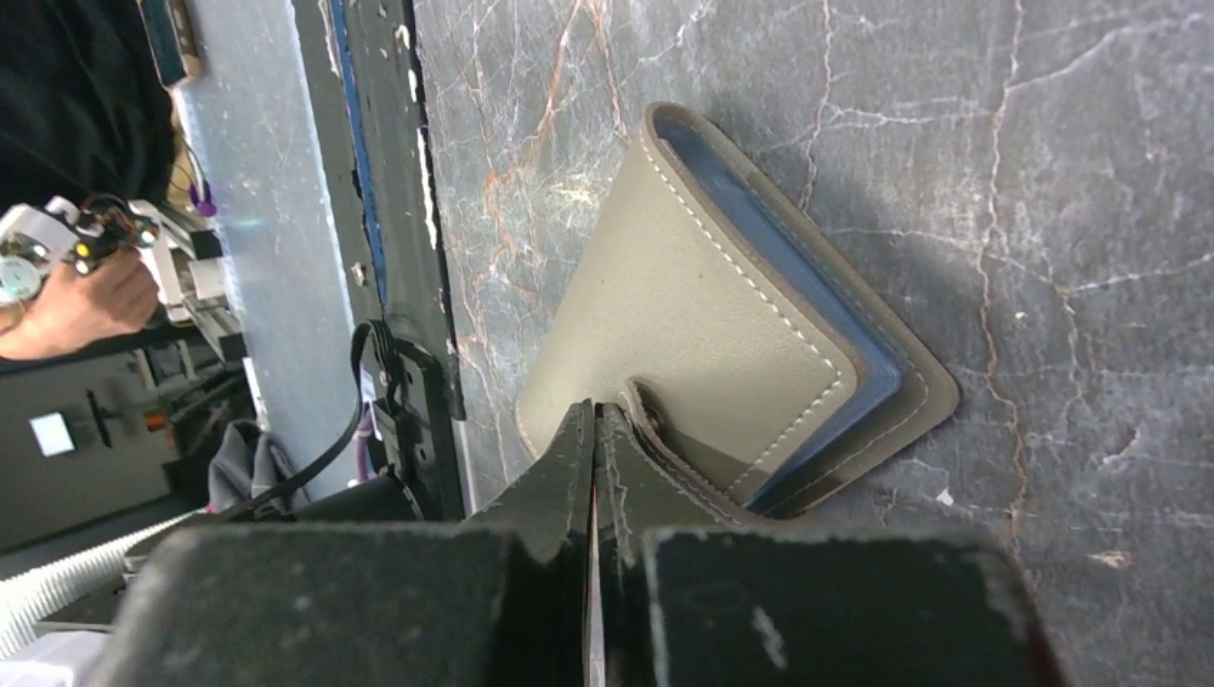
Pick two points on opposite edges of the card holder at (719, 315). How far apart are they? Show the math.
Actual size ≈ 8.0 cm
Edge pixels: (579, 269), (934, 425)
Size in the image = √((934 − 579)² + (425 − 269)²) = 388 px
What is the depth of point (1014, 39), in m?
0.09
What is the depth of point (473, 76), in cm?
19.6
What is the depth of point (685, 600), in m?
0.03
